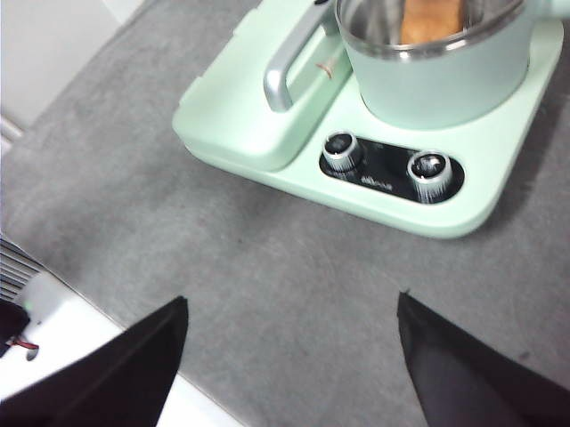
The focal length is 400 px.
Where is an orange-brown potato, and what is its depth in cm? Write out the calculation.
Pixel: (432, 20)
Edges: (403, 22), (460, 22)
Span in pixels = 460 − 403 = 57 px
Physical span ≈ 4.5 cm
Distance = focal length × physical span ÷ span in pixels = 400 × 4.5 ÷ 57 = 31.6 cm
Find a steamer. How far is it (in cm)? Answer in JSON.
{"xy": [437, 76], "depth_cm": 31.2}
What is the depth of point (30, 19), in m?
1.249
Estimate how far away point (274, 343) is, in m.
0.373
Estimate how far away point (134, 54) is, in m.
0.777
